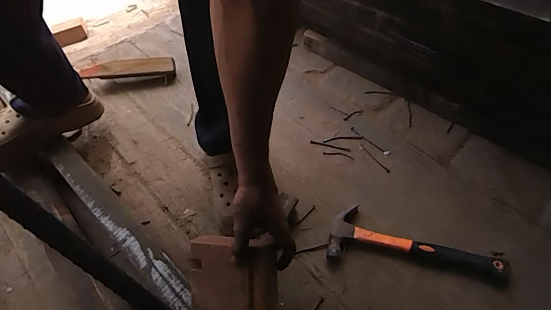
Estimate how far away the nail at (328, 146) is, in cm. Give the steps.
Edge pixels: (309, 141), (350, 150)
Actual span parallel to the image plane: about 10.2 cm
Span in pixels = sqrt((350 - 309)^2 + (150 - 141)^2) = 42 px
Focal length: about 340 px
Depth = focal length * actual span / span in pixels = 340 * 10.2 / 42 = 82.6 cm
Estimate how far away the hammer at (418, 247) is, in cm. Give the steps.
Edge pixels: (327, 242), (509, 264)
Actual span parallel to the image plane: about 36.2 cm
Span in pixels = sqrt((509 - 327)^2 + (264 - 242)^2) = 183 px
Depth = focal length * actual span / span in pixels = 340 * 36.2 / 183 = 67.3 cm
